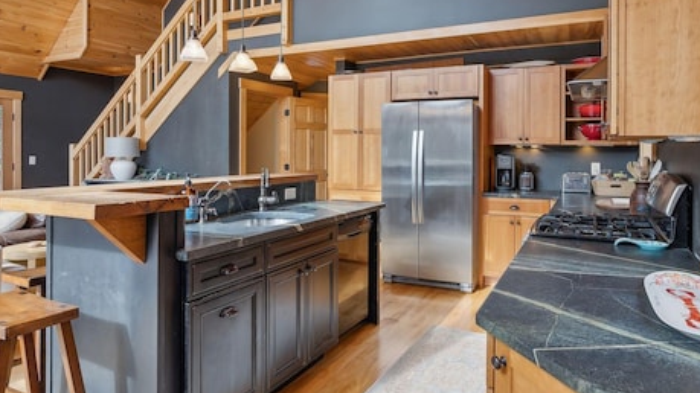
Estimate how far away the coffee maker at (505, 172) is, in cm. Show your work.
Edge pixels: (505, 153), (506, 191)
Physical size ≈ 39.1 cm
Apparent size = √((506 − 505)² + (191 − 153)²) = 38 px
Focal length ≈ 470 px
Distance = focal length × physical size ÷ apparent size = 470 × 39.1 ÷ 38 = 483.6 cm
